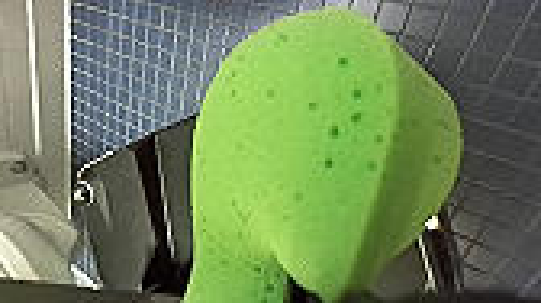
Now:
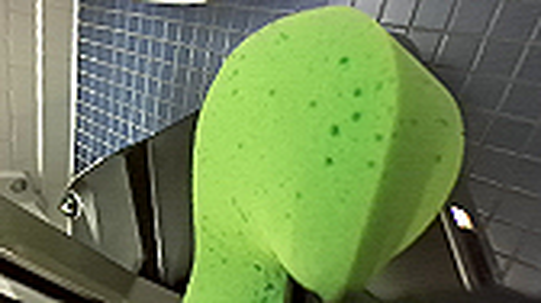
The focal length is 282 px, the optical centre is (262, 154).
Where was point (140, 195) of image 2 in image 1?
[151, 190]
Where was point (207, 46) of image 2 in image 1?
[207, 37]
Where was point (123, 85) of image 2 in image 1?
[120, 69]
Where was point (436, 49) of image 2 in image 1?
[423, 58]
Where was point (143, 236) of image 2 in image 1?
[155, 227]
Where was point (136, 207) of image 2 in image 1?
[149, 202]
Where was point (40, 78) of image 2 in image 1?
[33, 60]
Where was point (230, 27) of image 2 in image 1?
[230, 18]
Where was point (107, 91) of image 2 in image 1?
[104, 75]
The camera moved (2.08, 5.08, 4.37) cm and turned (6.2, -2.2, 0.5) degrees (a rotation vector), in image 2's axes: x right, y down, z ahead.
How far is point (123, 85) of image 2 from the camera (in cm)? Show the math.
In image 1: (120, 69)
Lens distortion: small
With the camera's turn undone = (120, 69) rotated by (-6.2, 2.2, -0.5) degrees = (136, 104)
Shift in y = 104 − 85 = 19 px
Pixels from centre = 104 − 154 = -50 px
Depth = (focal length × move down − pixels from centre × move ahead) ÷ shift = (282 × 5.08 − (-50) × 4.37) ÷ 19 = (1432.56 − (-218.5)) ÷ 19 = 1651.06 ÷ 19 = 86.9 cm
